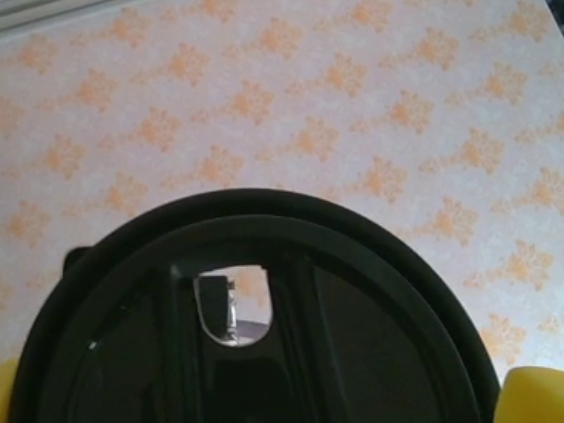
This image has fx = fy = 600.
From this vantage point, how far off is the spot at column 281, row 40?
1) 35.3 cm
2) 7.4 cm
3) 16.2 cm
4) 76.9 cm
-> 4
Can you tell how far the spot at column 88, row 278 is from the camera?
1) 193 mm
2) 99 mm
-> 2
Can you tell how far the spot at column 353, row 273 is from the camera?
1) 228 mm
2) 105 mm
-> 2
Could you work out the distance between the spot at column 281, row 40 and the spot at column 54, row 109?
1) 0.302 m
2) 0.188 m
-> 1
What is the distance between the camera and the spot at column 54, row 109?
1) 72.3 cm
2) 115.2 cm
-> 1
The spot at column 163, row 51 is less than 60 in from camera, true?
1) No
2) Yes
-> 2
